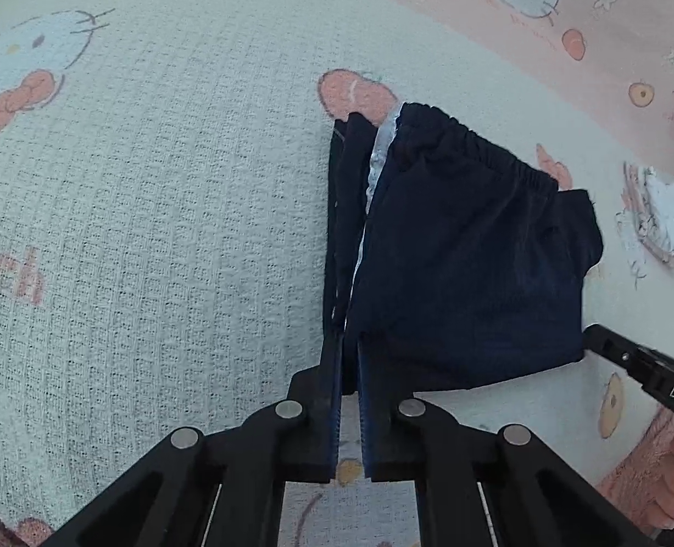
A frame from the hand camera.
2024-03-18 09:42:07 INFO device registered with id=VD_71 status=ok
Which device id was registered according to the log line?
The registered device id is VD_71.

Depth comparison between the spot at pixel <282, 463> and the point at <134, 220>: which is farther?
point at <134, 220>

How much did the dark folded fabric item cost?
The photo can't show that

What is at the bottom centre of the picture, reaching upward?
A black two-fingered gripper

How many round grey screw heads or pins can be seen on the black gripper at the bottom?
Four

